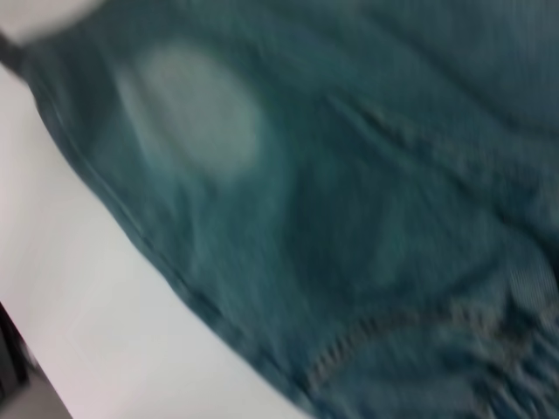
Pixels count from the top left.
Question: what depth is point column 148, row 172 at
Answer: Maybe 419 millimetres.

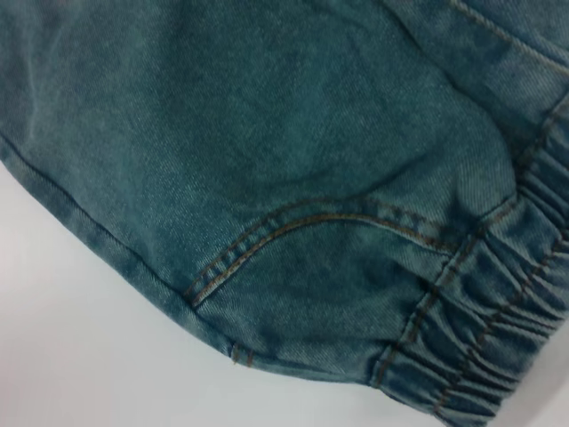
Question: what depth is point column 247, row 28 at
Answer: Maybe 236 millimetres.

